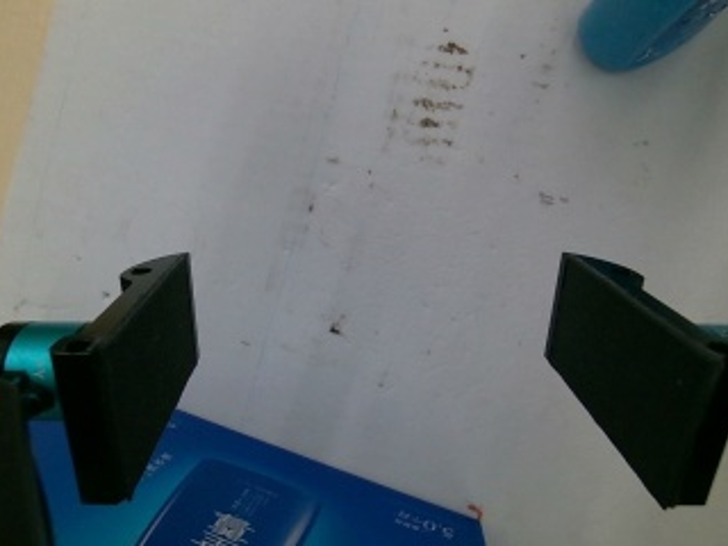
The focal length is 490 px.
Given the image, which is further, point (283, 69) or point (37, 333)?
point (283, 69)

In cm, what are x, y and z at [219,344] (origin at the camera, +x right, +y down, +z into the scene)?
(-9.2, 4.5, 30.5)

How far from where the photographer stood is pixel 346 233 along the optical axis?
298mm

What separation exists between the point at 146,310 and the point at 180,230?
243 millimetres

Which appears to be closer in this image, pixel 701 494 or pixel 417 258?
pixel 701 494

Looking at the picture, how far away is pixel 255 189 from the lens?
0.303m

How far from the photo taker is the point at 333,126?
29.9 centimetres

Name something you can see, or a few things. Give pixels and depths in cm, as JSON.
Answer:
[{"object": "bottle", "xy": [644, 28], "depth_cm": 23.8}, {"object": "stains", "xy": [440, 96], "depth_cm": 29.4}]

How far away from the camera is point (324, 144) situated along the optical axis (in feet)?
0.983

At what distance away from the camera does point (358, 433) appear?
0.298 m

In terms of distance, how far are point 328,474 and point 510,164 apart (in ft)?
0.688

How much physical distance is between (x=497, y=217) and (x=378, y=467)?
164 mm

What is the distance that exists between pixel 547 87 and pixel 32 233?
340 mm

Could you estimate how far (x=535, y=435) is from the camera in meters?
0.289

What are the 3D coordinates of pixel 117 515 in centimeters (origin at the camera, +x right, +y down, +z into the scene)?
(-10.3, 10.1, 19.7)

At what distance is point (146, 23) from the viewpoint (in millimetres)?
310

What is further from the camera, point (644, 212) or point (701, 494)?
point (644, 212)

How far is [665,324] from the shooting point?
7.9 centimetres
